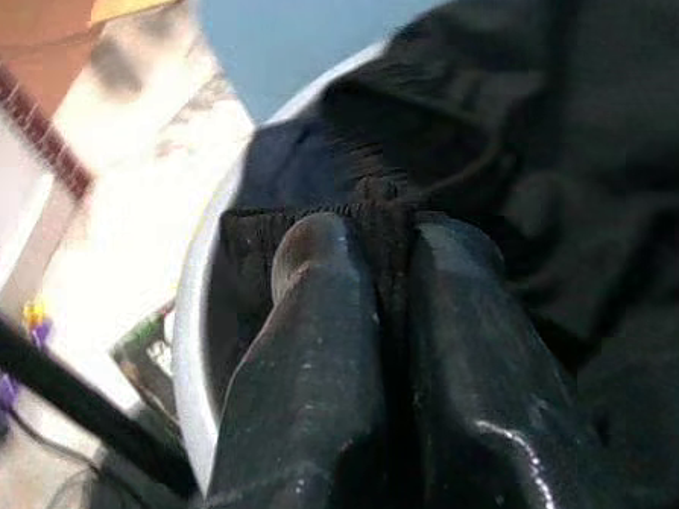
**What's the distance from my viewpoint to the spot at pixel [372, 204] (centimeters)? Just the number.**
9.0

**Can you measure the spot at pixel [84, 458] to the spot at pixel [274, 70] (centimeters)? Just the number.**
78.3

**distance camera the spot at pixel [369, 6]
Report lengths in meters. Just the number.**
0.364

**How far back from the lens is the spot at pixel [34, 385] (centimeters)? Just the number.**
62.8

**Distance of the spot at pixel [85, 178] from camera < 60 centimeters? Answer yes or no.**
No.

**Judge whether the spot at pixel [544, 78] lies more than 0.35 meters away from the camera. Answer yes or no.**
No.

